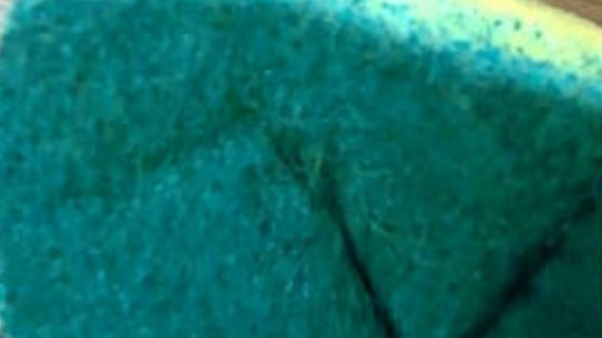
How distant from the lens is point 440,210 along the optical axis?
6.1 cm

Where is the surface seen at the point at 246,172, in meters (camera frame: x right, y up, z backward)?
(-0.004, 0.000, -0.061)

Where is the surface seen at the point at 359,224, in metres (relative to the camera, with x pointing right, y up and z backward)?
(0.005, -0.005, -0.063)

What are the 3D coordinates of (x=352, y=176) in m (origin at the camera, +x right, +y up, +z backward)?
(0.004, -0.001, -0.061)

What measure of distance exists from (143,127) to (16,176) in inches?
0.44

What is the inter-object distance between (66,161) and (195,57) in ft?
0.04

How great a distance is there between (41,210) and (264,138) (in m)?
0.02

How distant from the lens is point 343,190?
62 mm

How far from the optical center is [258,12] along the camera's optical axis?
56mm

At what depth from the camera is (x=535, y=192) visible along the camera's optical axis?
5.8cm

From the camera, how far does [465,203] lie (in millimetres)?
60

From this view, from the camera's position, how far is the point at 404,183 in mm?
60

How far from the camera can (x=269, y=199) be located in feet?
0.20

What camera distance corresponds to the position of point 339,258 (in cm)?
6.4

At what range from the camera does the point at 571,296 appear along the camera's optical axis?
0.195 ft

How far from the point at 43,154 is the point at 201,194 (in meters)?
0.01
